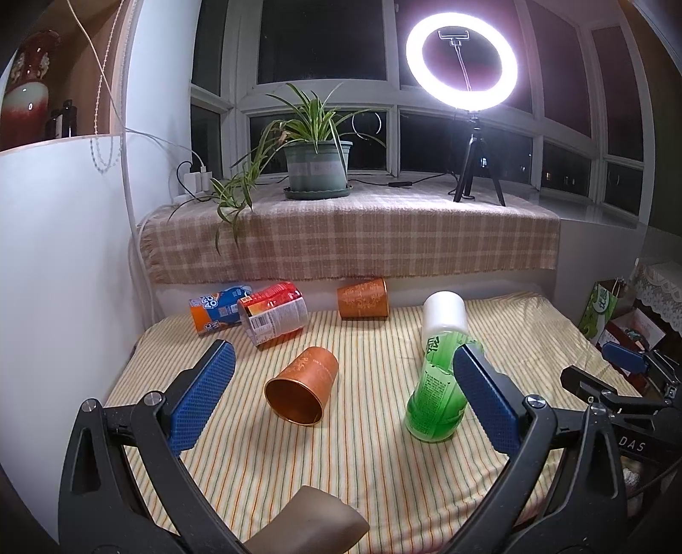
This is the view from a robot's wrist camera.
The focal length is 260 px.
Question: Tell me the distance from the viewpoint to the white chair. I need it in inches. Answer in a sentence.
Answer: I don't see a white chair.

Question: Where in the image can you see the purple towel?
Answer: I'd need a view that shows the purple towel, and this one doesn't.

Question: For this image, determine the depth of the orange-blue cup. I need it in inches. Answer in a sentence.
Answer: The orange-blue cup is at a depth of 16.2 inches.

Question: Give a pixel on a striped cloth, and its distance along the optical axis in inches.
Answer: (362, 460), 8.8 inches

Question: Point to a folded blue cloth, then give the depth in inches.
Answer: The camera can't see the folded blue cloth from here.

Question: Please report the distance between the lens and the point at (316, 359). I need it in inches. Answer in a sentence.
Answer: The z-distance from the camera to the point at (316, 359) is 11.8 inches.

